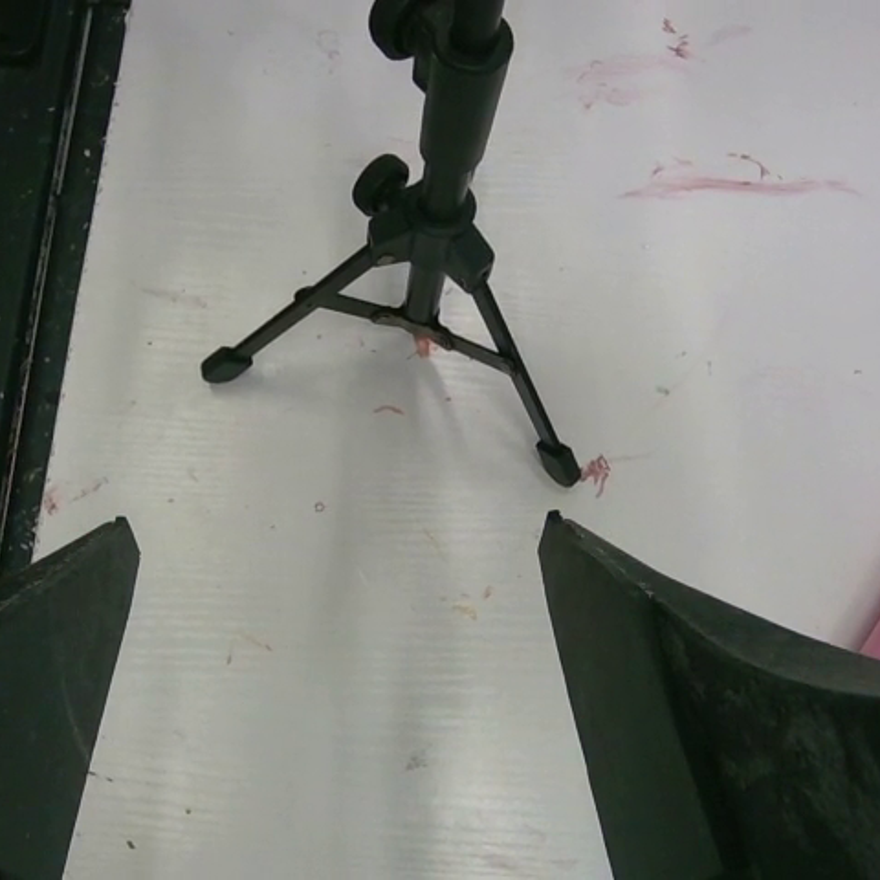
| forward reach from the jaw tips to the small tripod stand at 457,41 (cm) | 9.2 |
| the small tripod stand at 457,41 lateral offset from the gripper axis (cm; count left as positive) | -2.7 |
